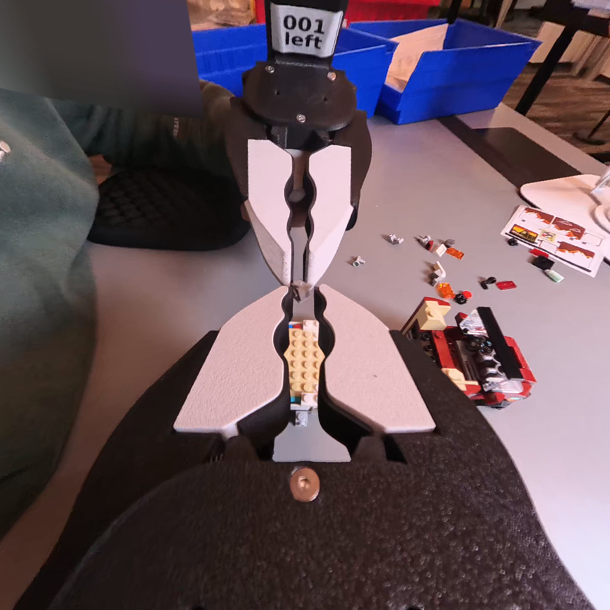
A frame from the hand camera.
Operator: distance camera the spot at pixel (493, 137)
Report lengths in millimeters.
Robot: 462 millimeters
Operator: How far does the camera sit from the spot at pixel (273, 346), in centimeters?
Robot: 8.8 centimeters
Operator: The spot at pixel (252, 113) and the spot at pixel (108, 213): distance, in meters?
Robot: 0.204 meters
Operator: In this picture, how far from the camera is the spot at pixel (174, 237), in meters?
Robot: 0.258 meters
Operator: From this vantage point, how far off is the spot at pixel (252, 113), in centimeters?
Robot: 15.7 centimeters
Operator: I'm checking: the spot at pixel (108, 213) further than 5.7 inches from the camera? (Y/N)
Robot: Y
